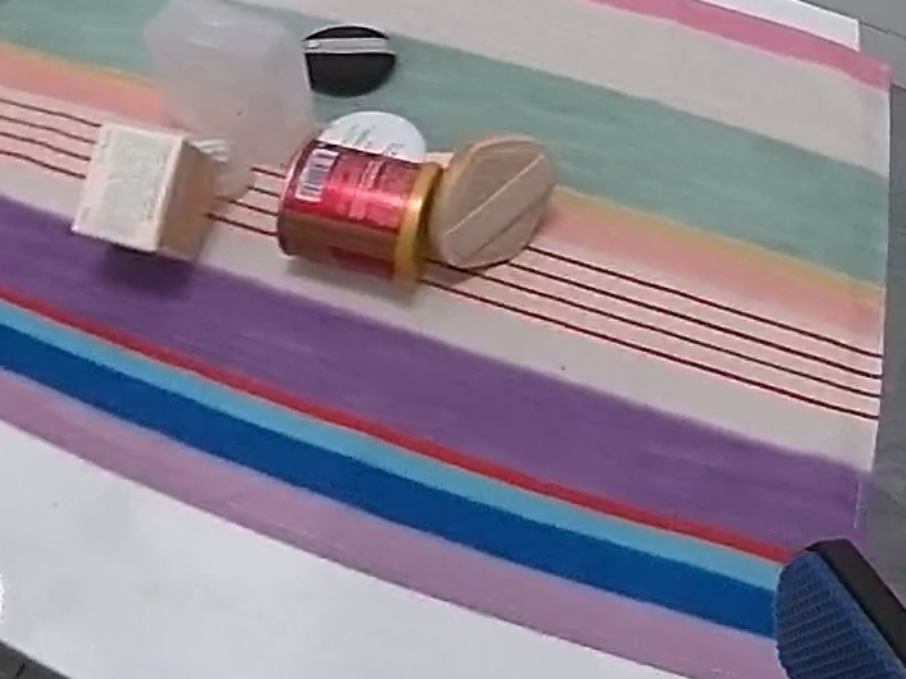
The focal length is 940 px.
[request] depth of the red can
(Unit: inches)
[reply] 15.7 inches
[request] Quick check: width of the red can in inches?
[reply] 2.5 inches
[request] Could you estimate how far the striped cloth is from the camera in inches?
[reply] 15.2 inches
